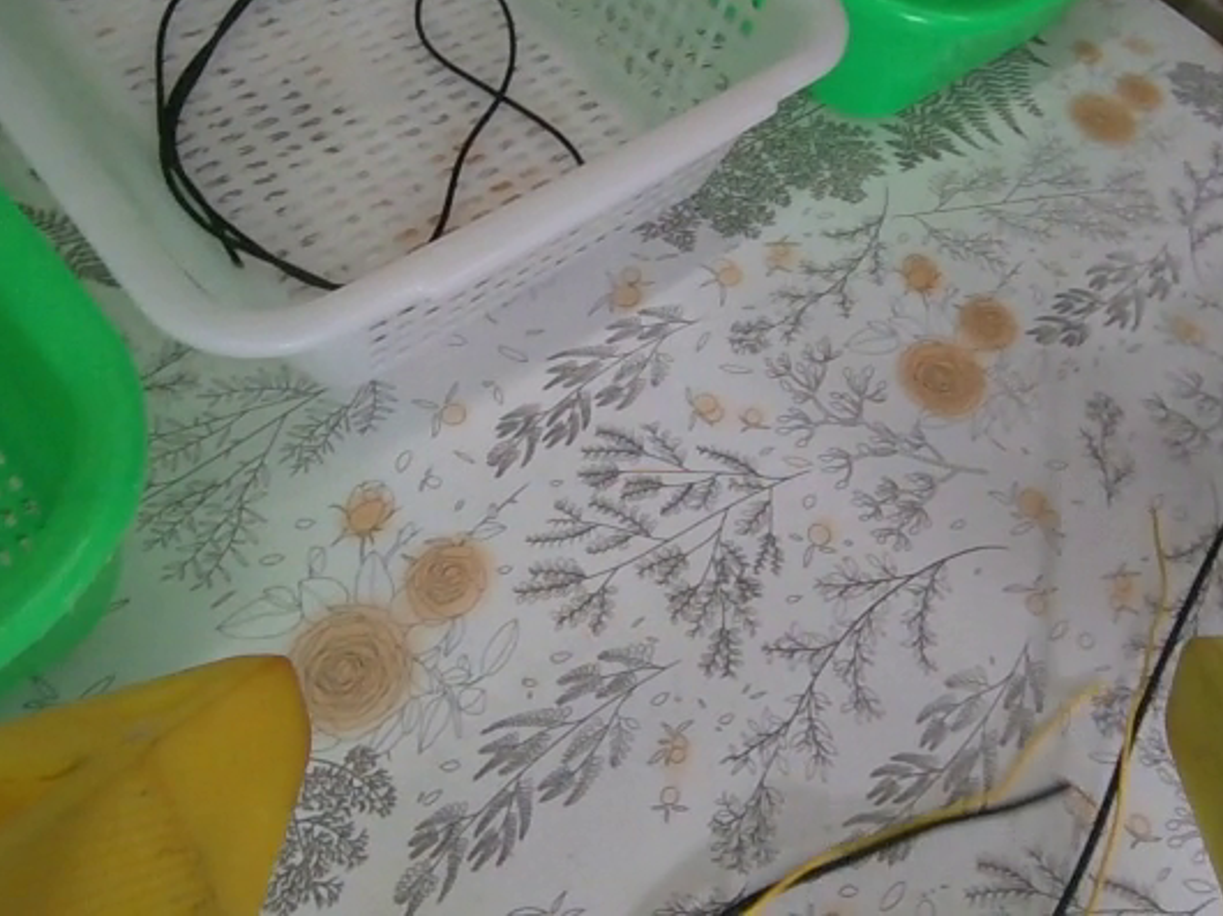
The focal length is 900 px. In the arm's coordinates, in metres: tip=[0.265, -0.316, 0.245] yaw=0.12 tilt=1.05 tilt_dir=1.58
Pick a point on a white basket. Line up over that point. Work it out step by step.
White basket: at (668, 21)
Going straight down, the gripper lands at: (599, 867)
Offset right in the image: about 0.005 m
Offset up in the image: about 0.327 m
Image right, in the arm's axes = (cos(yaw), sin(yaw)) = (cos(0.12), sin(0.12)) = (0.993, 0.120)
Image up, in the arm's axes = (-sin(yaw), cos(yaw)) = (-0.120, 0.993)
Move = offset right * image right + offset up * image up = 0.005 * (0.993, 0.120) + 0.327 * (-0.120, 0.993) = (-0.034, 0.325) m
Goal = tip + move = (0.265, -0.316) + (-0.034, 0.325) = (0.231, 0.009) m
Distance to move = sqrt((-0.034)^2 + 0.325^2) = 0.327 m
Lined up already (within 0.02 m)? 0.327 >= 0.02, so no
